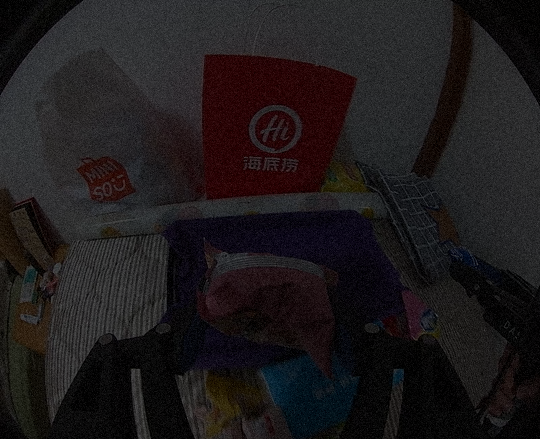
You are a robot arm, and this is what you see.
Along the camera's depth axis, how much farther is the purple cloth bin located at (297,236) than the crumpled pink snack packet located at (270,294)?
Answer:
Roughly 26.9 centimeters.
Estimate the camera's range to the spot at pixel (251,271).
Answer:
Roughly 8.9 centimeters.
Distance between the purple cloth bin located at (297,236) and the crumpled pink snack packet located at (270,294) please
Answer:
Roughly 27.4 centimeters.
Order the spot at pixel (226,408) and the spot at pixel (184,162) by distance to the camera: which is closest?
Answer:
The spot at pixel (226,408).
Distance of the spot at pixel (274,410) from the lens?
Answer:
Roughly 13.6 centimeters.
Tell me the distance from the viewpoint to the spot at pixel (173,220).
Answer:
Roughly 29.9 centimeters.
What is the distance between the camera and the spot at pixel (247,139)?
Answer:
Roughly 30.4 centimeters.
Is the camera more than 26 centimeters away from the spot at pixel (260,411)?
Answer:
No.
